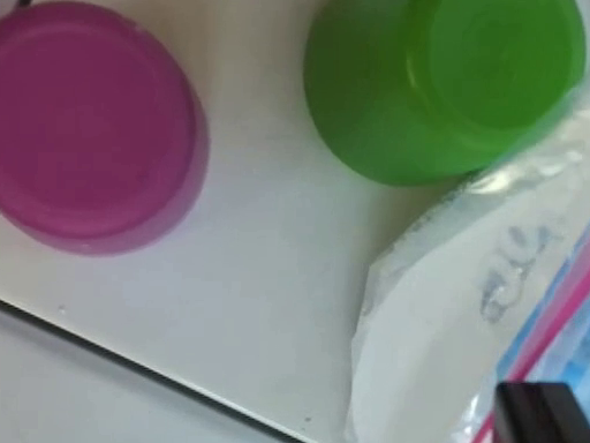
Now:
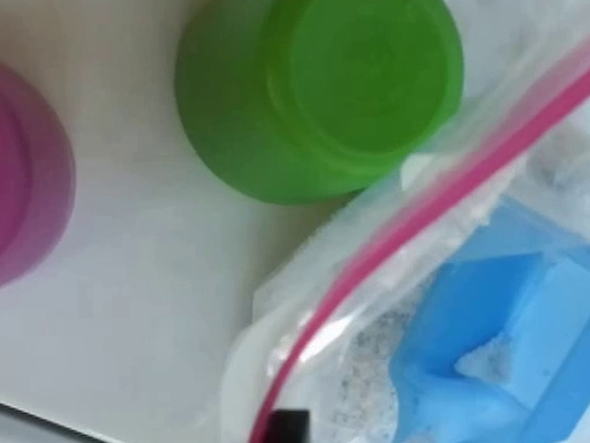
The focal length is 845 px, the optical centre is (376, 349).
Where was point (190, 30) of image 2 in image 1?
[322, 19]
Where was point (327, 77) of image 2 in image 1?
[462, 57]
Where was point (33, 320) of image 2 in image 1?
[163, 283]
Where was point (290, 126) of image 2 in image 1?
[426, 101]
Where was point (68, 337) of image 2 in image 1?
[192, 301]
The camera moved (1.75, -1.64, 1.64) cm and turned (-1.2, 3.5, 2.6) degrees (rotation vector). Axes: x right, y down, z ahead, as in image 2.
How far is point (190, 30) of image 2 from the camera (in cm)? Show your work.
In image 1: (322, 19)
Lens distortion: small
Corrected for the turn = (322, 19) rotated by (1.2, -3.5, -2.6) degrees = (254, 0)
Shift in x = 254 - 190 = 64 px
Pixels from centre = 254 - 376 = -122 px
Depth = (focal length * move right - pixels from centre * move ahead) / shift = (845 * 1.75 - (-122) * 1.64) / 64 = (1478.75 - (-200.08)) / 64 = 1678.83 / 64 = 26.2 cm
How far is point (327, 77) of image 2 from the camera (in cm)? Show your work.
In image 1: (462, 57)
Lens distortion: small
Corrected for the turn = (462, 57) rotated by (1.2, -3.5, -2.6) degrees = (397, 36)
Shift in x = 397 - 327 = 70 px
Pixels from centre = 397 - 376 = 21 px
Depth = (focal length * move right - pixels from centre * move ahead) / shift = (845 * 1.75 - 21 * 1.64) / 70 = (1478.75 - 34.44) / 70 = 1444.31 / 70 = 20.6 cm
